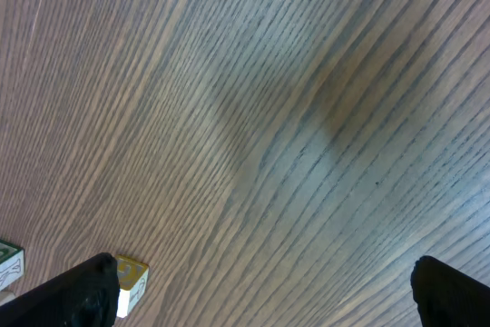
Tell me the sideways offset of the block at <4, 253> relative to the end effector.
Answer:
Left by 9.4 inches.
how far is the block at <4, 253> in front of gripper along the direction its pointing
Answer:
5.0 inches.
